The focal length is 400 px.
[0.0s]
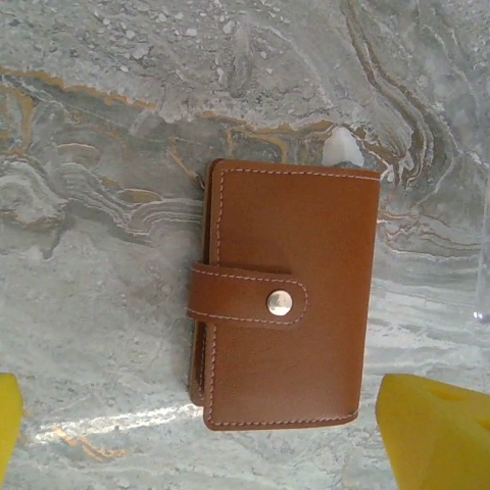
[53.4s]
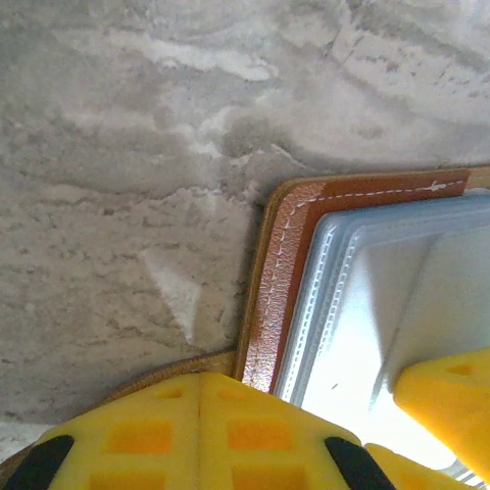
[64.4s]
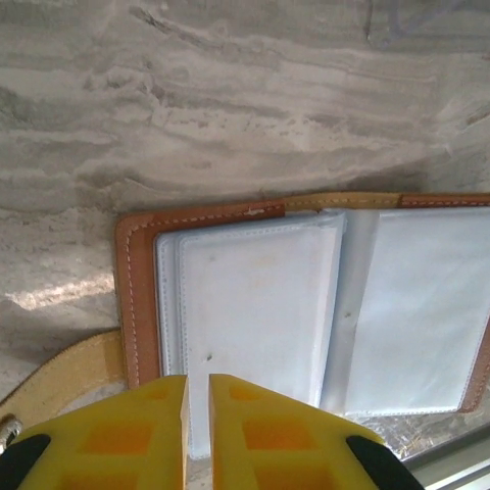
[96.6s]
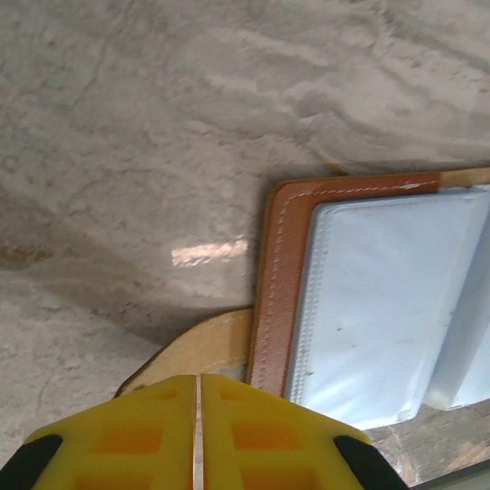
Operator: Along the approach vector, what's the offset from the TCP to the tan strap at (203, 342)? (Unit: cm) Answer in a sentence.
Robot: Looking down the gripper's axis, the fingertips are behind the tan strap at (203, 342) by 3.0 cm.
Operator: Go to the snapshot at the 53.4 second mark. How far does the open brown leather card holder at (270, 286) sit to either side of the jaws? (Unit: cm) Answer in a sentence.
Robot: The sideways correction needed to align the end effector with the open brown leather card holder at (270, 286) is 1.4 cm to the right.
